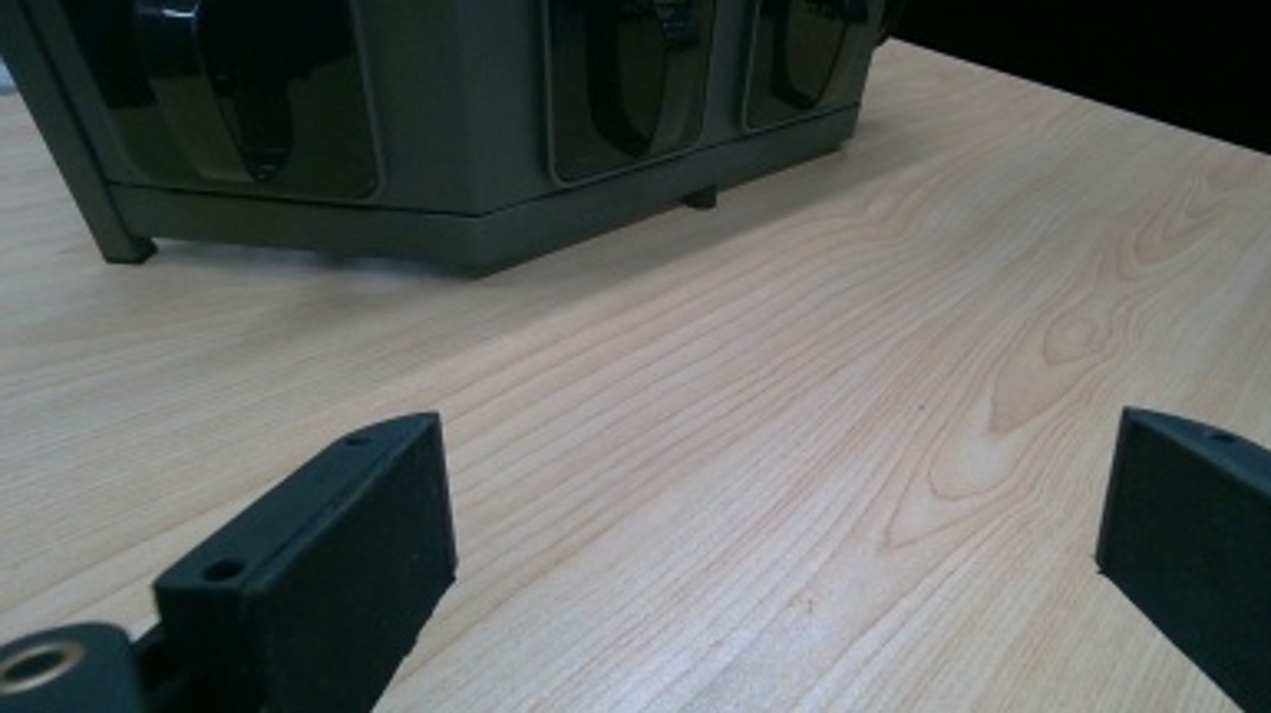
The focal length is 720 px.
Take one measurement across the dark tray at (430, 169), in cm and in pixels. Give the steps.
True size ≈ 36.2 cm
Edge pixels: (44, 136), (850, 136)
Apparent size = 850 − 44 = 806 px
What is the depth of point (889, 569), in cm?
19.3
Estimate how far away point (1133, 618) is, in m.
0.188
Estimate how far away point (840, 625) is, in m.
0.178
